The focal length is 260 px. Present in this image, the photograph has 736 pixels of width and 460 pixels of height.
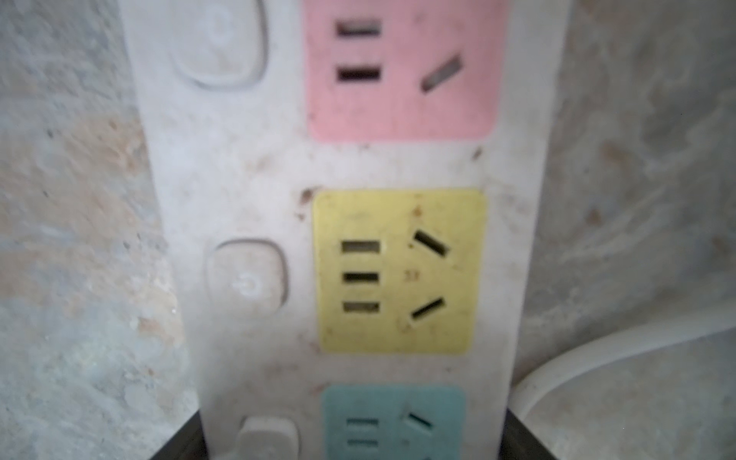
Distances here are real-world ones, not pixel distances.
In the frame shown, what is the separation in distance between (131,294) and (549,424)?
6.38 inches

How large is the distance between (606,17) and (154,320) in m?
0.161

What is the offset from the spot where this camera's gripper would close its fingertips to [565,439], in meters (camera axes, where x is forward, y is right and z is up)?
(0.006, 0.084, -0.019)

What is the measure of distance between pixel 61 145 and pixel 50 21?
1.21 inches

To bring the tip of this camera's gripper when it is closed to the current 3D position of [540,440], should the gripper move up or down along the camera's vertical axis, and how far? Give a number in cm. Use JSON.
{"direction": "down", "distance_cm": 2.0}

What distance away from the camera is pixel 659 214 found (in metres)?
0.078

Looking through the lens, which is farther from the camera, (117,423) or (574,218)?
(117,423)

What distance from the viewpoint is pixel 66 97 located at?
0.251ft

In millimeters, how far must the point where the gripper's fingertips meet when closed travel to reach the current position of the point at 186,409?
68

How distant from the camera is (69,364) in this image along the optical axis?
10.1 cm

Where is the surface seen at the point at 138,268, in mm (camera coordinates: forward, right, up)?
(90, -75, -6)

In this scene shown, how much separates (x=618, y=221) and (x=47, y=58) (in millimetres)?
174

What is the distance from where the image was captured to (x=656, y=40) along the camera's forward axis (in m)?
0.067

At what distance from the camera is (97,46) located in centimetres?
7.3

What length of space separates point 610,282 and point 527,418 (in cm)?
5.5

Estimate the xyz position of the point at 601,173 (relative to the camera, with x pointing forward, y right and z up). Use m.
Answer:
(0.076, 0.073, 0.020)

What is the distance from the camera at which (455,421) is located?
6.1cm

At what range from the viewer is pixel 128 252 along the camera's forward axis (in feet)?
0.289

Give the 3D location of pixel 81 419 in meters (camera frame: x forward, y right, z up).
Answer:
(0.108, -0.115, -0.067)

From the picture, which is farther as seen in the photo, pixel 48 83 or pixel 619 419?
pixel 619 419

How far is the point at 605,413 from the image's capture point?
0.317 feet

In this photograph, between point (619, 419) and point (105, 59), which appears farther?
point (619, 419)

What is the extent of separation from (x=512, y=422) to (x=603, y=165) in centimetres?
7.2

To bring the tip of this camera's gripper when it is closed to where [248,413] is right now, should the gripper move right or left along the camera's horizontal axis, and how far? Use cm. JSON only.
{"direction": "left", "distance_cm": 2.5}

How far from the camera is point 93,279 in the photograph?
0.300ft
